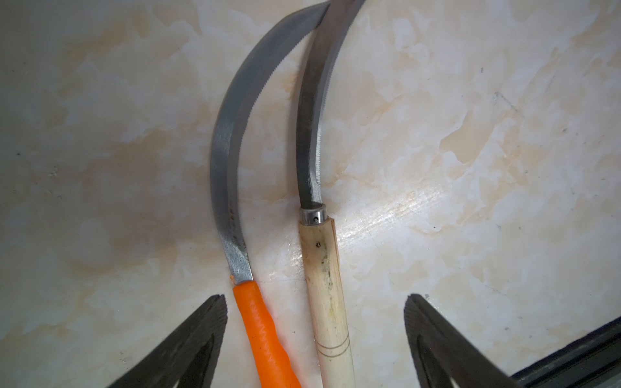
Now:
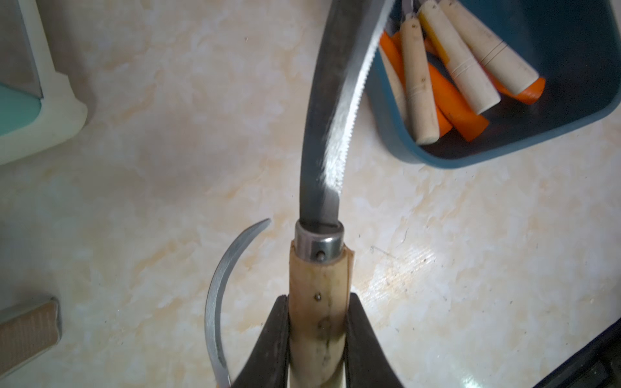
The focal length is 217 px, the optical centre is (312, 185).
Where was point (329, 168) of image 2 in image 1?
moved
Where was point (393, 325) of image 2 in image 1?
[492, 216]
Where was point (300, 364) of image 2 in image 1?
on the gripper
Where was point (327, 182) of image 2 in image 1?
moved
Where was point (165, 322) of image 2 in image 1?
[131, 166]
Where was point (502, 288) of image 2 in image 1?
out of view
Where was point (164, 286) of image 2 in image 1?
[124, 99]
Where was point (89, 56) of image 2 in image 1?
out of view
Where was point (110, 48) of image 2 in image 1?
out of view
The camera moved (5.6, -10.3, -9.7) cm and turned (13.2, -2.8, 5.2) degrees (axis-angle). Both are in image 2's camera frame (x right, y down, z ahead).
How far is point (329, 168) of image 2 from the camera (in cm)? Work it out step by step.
Match in image 1: it moved, so can't triangulate
Estimated depth ≈ 6.0 cm
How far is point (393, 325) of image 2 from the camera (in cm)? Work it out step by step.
Match in image 1: (492, 216)
Lens distortion: small, but non-square pixels can throw off triangulation
Estimated depth ≈ 24.6 cm
